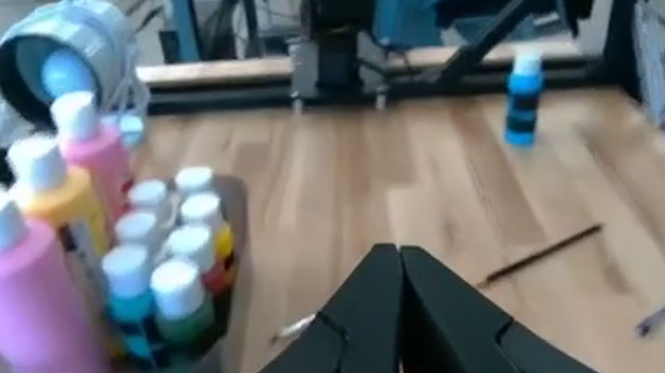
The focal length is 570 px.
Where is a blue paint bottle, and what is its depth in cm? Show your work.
Position in the image: (527, 79)
Opposite edges: (522, 146), (527, 52)
Apparent size = √((527 − 522)² + (146 − 52)²) = 94 px
True size ≈ 10.3 cm
Depth = focal length × true size ÷ apparent size = 570 × 10.3 ÷ 94 = 62.5 cm
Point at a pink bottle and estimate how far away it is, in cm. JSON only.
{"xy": [11, 263], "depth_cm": 28.2}
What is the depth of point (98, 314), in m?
0.37
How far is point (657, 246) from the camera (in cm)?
46.9
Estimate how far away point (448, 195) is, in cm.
55.3
